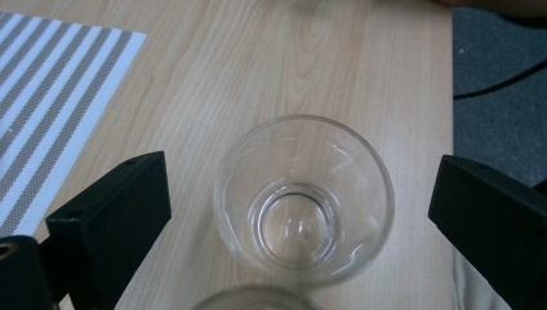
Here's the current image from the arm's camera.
What distance separates the mat at (44, 97) from the camera? Round it.

25cm.

From where this photo was taken, how far away is point (65, 44)? Round it.

27cm.

What's the camera's distance to point (345, 227)? Round it.

19cm.

How much farther from the camera is point (164, 275) than point (525, 288)? Round it.

12cm.

